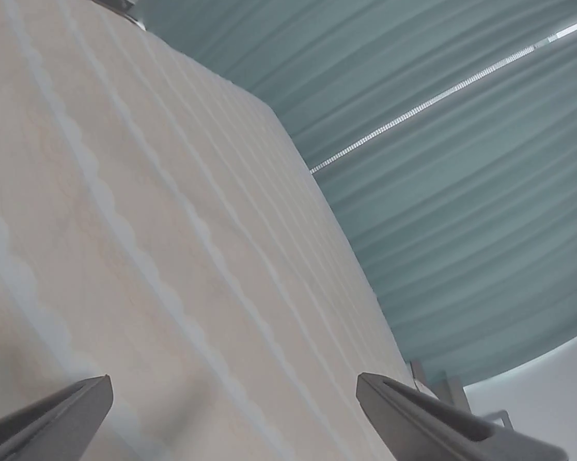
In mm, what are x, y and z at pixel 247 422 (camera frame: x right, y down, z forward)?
(-25, 141, 166)

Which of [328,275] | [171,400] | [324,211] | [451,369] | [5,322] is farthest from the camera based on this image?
[451,369]

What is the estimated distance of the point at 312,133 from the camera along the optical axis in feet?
4.442

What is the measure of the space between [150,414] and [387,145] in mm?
1406

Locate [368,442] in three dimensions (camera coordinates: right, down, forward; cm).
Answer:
(14.3, 33.2, 35.4)

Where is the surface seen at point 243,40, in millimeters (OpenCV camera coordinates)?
(-209, -1054, 1298)

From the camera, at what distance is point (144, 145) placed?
8.43 inches

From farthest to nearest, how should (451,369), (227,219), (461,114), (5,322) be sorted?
(451,369)
(461,114)
(227,219)
(5,322)

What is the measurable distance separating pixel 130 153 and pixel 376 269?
1.425m

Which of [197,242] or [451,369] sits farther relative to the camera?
[451,369]

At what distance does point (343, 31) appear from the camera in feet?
3.895

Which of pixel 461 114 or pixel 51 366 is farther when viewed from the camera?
pixel 461 114

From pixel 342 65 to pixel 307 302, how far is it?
128.4 cm

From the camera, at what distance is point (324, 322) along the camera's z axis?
406mm

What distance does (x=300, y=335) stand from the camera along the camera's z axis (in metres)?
0.309

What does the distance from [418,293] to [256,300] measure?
1424 mm

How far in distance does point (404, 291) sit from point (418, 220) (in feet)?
1.300

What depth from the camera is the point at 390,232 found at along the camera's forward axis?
1.388 meters

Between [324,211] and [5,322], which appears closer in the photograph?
[5,322]

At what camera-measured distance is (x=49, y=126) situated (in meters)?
0.128

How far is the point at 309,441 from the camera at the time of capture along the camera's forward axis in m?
0.222

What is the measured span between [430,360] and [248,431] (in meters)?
1.766

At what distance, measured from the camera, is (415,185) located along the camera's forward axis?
4.287 ft
